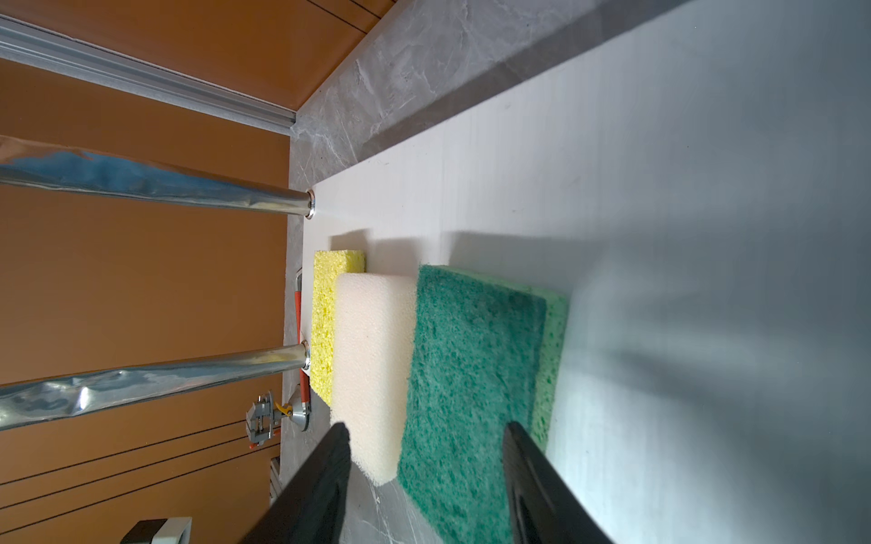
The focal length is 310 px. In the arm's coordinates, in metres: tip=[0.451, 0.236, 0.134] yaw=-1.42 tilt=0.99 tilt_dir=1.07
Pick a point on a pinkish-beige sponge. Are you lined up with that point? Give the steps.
Pinkish-beige sponge: pixel (373, 352)
Spot straight below the gripper: (496, 413)
Error right in the image ≈ -0.092 m
Error up in the image ≈ 0.007 m
Image right, in the arm's axes = (cos(yaw), sin(yaw)) = (cos(-1.42), sin(-1.42)) = (0.150, -0.989)
Image up, in the arm's axes = (-sin(yaw), cos(yaw)) = (0.989, 0.150)
Move = error right · image right + error up · image up = -0.092 · (0.150, -0.989) + 0.007 · (0.989, 0.150) = (-0.007, 0.092) m
Target = tip + move = (0.451, 0.236) + (-0.007, 0.092) = (0.444, 0.328) m
Distance to move = √((-0.007)² + 0.092²) = 0.092 m
Lined up (within 0.02 m)? 0.092 ≥ 0.02, so no
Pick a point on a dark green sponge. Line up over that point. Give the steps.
Dark green sponge: pixel (470, 377)
Spot straight below the gripper: (496, 413)
Error right in the image ≈ -0.013 m
Error up in the image ≈ 0.009 m
Image right, in the arm's axes = (cos(yaw), sin(yaw)) = (cos(-1.42), sin(-1.42)) = (0.150, -0.989)
Image up, in the arm's axes = (-sin(yaw), cos(yaw)) = (0.989, 0.150)
Move = error right · image right + error up · image up = -0.013 · (0.150, -0.989) + 0.009 · (0.989, 0.150) = (0.007, 0.014) m
Target = tip + move = (0.451, 0.236) + (0.007, 0.014) = (0.458, 0.250) m
Distance to move = √(0.007² + 0.014²) = 0.016 m
Lined up before the move (within 0.02 m)? 0.016 < 0.02, so yes
